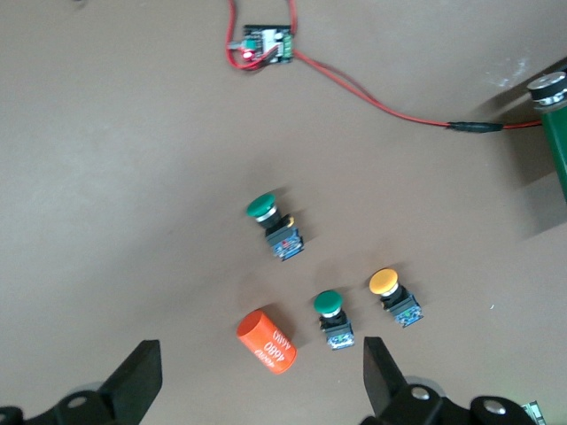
### To guard the orange cylinder at (259, 334) against a sideways collision with the yellow-capped button at (384, 279), on which side of the orange cylinder at (259, 334) should a bumper go, right or left?
right

### If the yellow-capped button at (384, 279) were moved slightly leftward in the frame, would it get farther from the orange cylinder at (259, 334) in the image?
no

